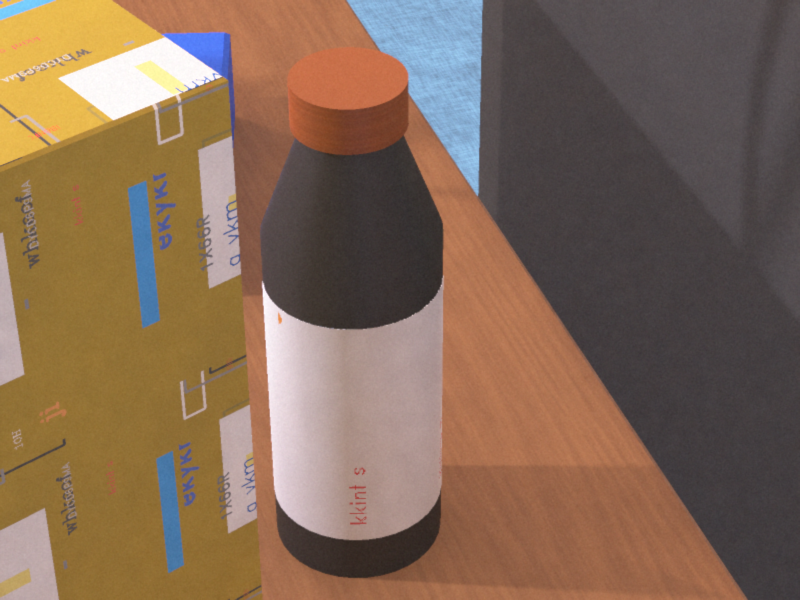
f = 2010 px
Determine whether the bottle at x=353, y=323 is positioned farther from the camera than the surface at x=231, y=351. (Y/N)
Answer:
Y.
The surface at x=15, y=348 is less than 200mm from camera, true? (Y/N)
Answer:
N.
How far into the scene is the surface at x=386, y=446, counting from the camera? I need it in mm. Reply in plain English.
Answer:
That's 540mm.
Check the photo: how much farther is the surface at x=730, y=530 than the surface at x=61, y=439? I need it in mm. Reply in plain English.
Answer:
Something like 512mm.
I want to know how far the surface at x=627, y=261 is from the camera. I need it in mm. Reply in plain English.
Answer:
Its depth is about 965mm.
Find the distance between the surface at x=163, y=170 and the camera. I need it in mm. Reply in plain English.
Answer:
That's 383mm.
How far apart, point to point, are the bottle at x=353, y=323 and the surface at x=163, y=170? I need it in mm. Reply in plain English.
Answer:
Close to 137mm.
